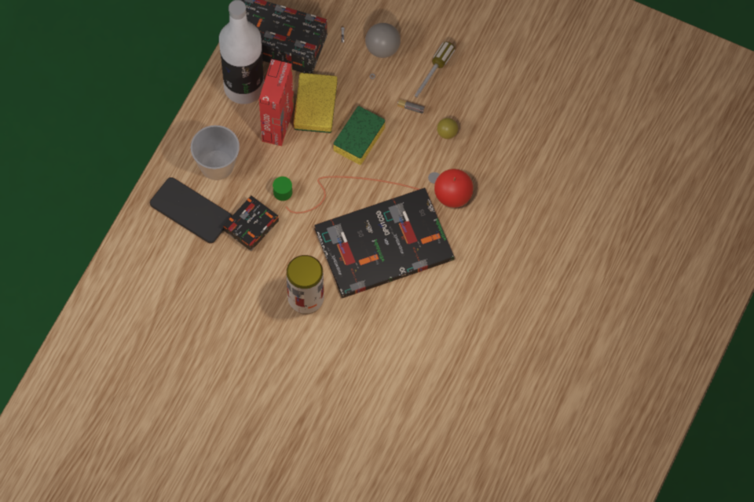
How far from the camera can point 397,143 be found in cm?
488.5

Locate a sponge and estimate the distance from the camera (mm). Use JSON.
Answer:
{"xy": [359, 135], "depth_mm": 4854}

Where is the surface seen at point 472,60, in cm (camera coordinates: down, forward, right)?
(-36.1, 495.7, 18.0)

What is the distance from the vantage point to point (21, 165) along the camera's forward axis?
560.0cm

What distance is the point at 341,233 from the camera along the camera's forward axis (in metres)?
4.790

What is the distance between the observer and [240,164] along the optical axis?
4865 millimetres

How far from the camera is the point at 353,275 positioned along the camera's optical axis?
15.604ft

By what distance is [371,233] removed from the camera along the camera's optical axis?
188.60 inches

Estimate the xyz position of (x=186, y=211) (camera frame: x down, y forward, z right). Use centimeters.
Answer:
(-7.3, 481.6, -34.9)

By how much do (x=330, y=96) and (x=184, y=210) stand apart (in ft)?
1.149

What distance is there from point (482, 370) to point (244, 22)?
2.476 ft

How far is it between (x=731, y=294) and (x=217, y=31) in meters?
1.496

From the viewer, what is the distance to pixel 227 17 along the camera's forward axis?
18.859 ft

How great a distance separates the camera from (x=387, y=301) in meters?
4.754

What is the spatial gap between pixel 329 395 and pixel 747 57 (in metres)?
1.042
